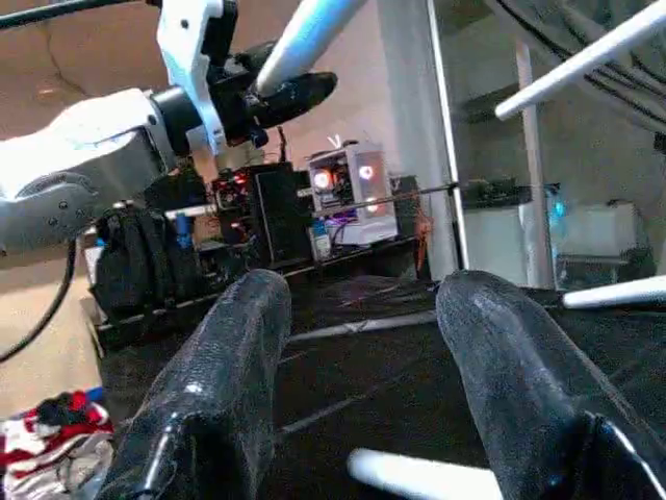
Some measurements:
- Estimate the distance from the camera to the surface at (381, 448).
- 35.9 cm.
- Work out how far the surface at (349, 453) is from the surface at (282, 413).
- 11.8 cm.
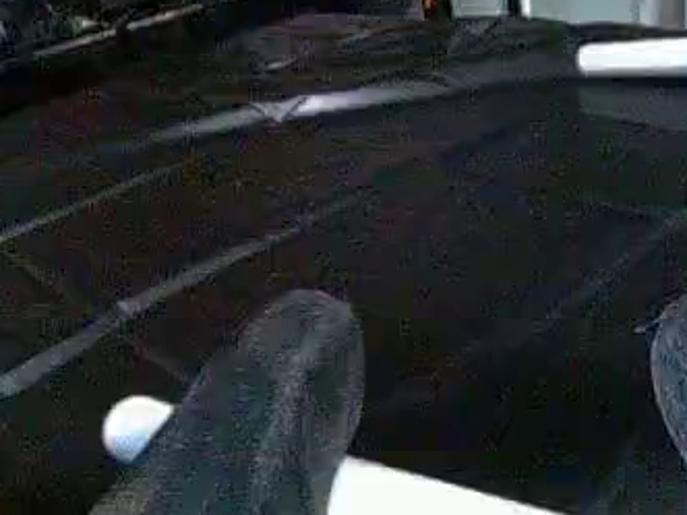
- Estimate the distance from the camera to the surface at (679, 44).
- 59.1 cm.
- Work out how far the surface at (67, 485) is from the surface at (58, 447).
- 2.7 cm.
